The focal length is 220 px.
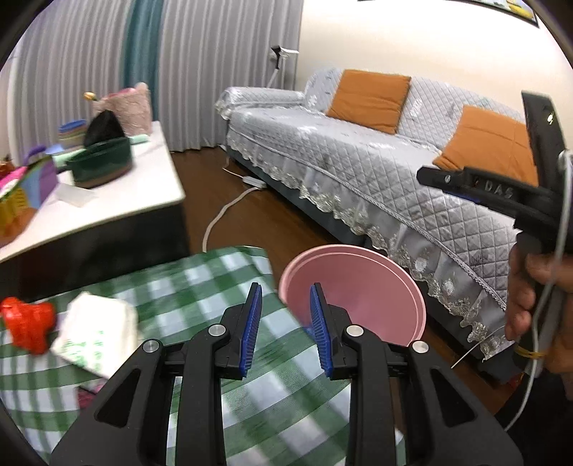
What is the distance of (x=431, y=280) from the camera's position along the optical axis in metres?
0.504

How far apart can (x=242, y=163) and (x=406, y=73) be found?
1.265m

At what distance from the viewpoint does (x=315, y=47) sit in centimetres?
153.7

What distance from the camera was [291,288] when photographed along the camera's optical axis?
364 mm

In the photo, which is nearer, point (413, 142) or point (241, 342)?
point (241, 342)

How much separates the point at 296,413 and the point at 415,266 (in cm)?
52.8

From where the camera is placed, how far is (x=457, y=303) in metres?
0.436

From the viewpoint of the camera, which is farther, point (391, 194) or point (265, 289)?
point (391, 194)

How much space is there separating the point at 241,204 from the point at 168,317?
35.62 inches

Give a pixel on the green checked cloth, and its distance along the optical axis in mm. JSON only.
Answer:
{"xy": [201, 287], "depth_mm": 270}

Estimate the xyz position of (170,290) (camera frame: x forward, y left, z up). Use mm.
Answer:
(258, 155, -75)

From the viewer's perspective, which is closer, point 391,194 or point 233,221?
point 391,194

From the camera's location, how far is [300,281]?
1.296ft

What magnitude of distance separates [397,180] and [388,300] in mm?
324

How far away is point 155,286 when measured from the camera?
0.846 ft

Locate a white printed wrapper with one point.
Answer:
(97,330)

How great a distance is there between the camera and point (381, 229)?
62.6 cm

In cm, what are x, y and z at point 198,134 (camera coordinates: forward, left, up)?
(184.7, 84.7, 95.3)

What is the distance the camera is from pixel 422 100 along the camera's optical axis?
0.901 meters
